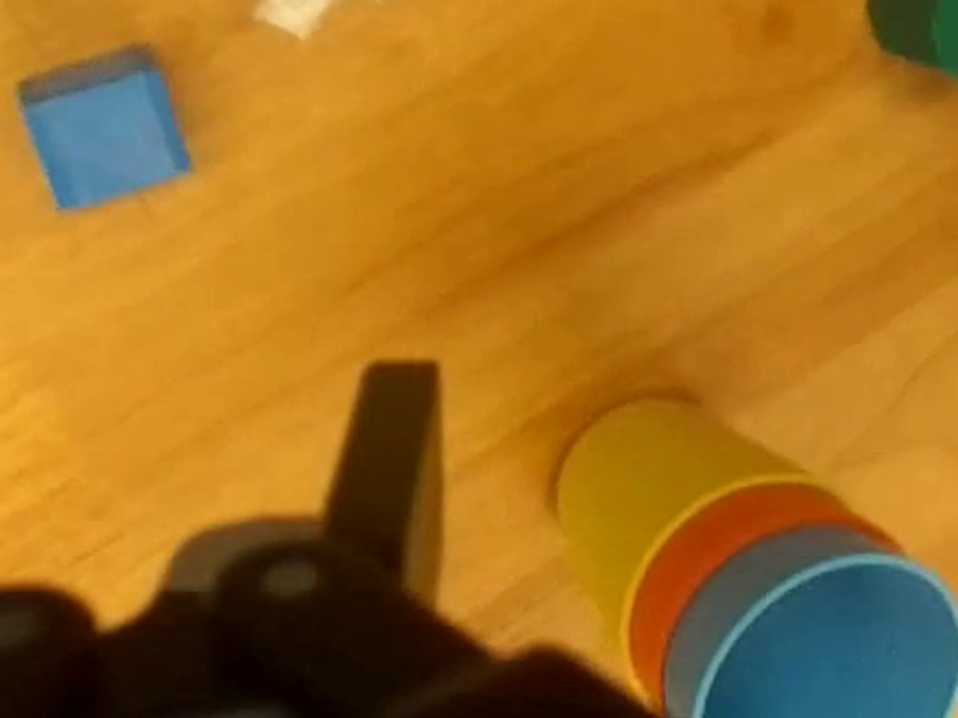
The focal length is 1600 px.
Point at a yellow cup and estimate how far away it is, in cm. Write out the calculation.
Pixel: (657, 461)
Opposite edges: (577, 578), (728, 430)
Size in pixels = √((728 - 577)² + (578 - 430)²) = 211 px
Real size ≈ 6.0 cm
Distance from the camera = focal length · real size / size in pixels = 1600 · 6.0 / 211 = 45.5 cm
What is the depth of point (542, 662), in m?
0.097
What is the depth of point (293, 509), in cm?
46.7
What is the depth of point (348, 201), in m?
0.445
